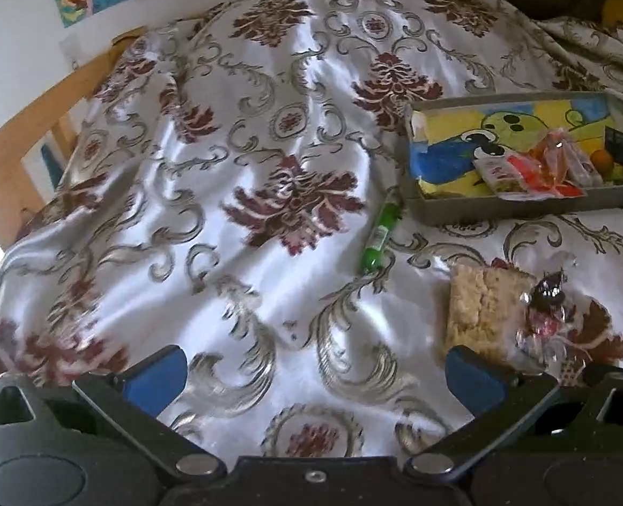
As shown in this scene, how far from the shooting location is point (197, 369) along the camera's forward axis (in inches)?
9.94

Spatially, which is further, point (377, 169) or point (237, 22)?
point (237, 22)

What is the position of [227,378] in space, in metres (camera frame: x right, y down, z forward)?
(-0.057, 0.084, 0.256)

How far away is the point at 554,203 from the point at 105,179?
1.634 ft

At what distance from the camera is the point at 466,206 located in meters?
0.394

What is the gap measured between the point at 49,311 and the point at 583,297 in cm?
46.3

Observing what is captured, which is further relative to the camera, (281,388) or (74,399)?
(281,388)

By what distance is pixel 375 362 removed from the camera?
0.932 ft

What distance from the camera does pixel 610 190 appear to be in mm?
339

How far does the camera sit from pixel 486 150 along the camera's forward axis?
494mm

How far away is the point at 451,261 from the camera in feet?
1.171

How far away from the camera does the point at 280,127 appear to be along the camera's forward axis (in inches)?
21.85

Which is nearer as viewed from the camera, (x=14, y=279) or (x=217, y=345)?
(x=217, y=345)

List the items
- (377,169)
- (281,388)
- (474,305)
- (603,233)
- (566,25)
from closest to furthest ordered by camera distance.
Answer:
(281,388) → (474,305) → (603,233) → (377,169) → (566,25)

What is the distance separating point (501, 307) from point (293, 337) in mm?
164

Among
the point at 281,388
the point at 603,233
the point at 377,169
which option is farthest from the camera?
the point at 377,169

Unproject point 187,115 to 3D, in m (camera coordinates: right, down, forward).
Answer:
(-0.203, -0.225, 0.608)

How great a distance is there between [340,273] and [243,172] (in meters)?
0.215

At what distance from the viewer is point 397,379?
0.901 feet

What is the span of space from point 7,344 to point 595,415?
357mm

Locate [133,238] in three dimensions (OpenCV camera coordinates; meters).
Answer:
(-0.158, -0.013, 0.331)

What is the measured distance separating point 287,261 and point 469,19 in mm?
639

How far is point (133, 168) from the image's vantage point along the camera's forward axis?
0.422 metres
